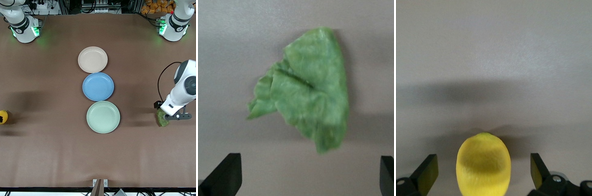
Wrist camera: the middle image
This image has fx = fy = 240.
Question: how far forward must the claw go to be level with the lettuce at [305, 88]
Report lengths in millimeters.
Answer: 65 mm.

